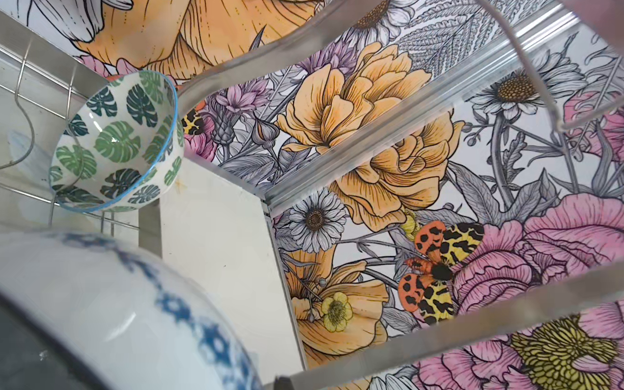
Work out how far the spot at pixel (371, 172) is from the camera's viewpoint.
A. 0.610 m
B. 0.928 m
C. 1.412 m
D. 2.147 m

A.

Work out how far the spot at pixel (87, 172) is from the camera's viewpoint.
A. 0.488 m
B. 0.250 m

B.

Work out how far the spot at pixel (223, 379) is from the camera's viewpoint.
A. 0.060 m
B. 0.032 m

A.

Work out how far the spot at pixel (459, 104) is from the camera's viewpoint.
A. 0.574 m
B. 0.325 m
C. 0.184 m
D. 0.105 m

A.

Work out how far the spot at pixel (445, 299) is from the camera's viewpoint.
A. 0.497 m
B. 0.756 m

A.

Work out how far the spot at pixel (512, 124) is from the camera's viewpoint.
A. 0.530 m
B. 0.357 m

A.

